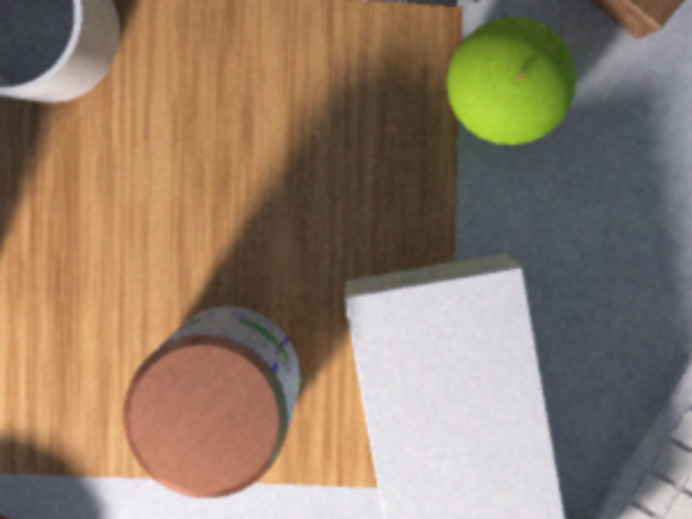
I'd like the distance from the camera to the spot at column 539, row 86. Approximately 588 millimetres.
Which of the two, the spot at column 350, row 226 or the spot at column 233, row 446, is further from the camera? The spot at column 350, row 226.
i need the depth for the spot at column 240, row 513 Approximately 666 millimetres.
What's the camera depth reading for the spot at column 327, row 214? Approximately 650 millimetres.
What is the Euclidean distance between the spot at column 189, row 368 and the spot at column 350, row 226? Approximately 142 millimetres.
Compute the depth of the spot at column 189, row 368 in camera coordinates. Approximately 547 millimetres.
